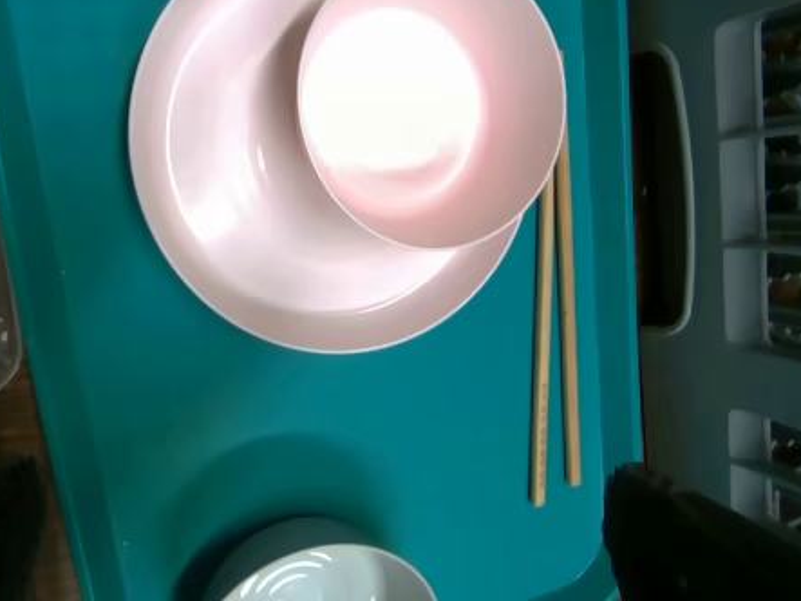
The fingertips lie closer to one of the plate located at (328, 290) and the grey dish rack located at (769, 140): the plate.
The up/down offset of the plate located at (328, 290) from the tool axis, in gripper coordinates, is 0.055 metres down.
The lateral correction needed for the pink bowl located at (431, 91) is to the right.
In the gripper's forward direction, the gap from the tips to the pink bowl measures 0.219 metres.
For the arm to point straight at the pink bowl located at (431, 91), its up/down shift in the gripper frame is 0.029 metres up.
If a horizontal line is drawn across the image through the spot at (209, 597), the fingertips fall above it.
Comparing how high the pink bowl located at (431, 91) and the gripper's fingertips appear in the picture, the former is higher.
